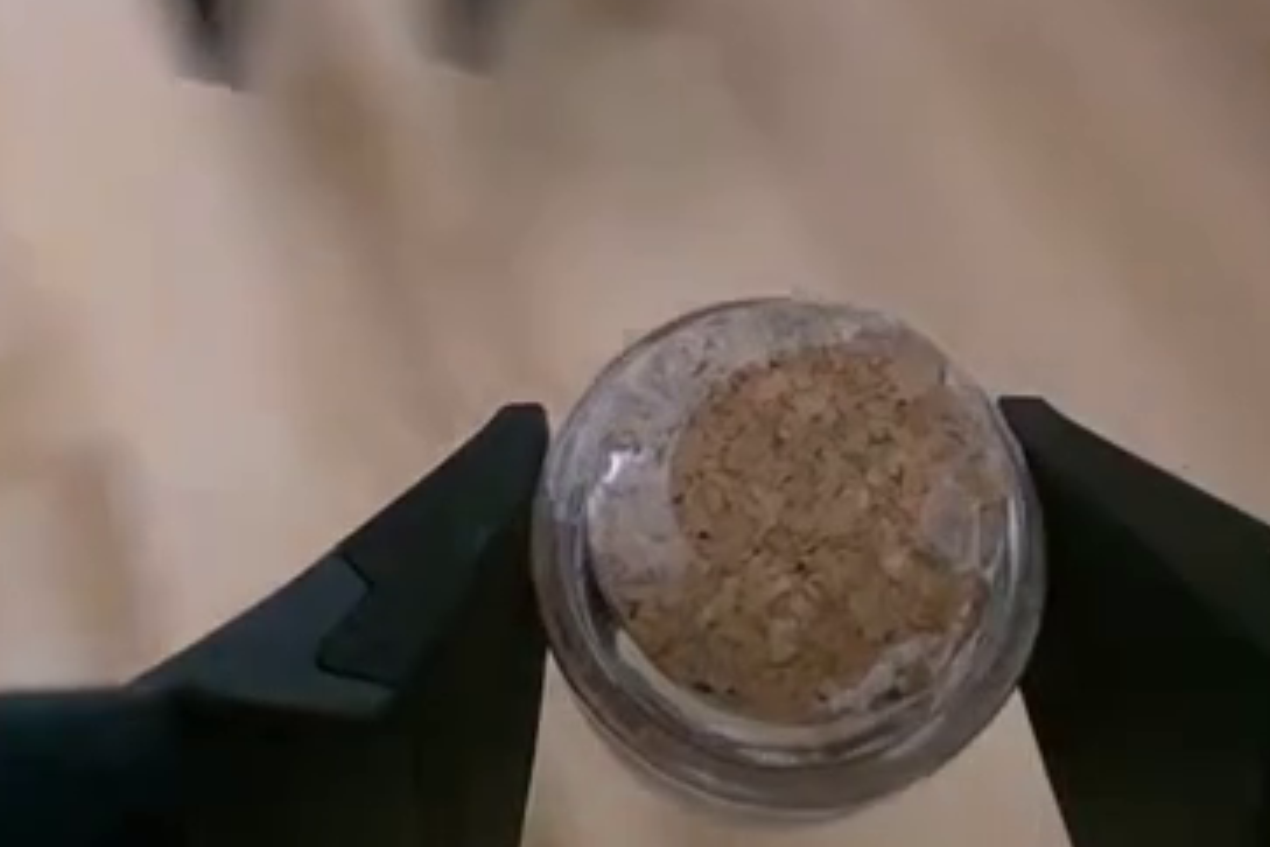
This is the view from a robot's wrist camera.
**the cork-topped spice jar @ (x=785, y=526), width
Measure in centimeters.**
~3.6cm

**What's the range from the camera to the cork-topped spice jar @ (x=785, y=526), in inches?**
~3.1in

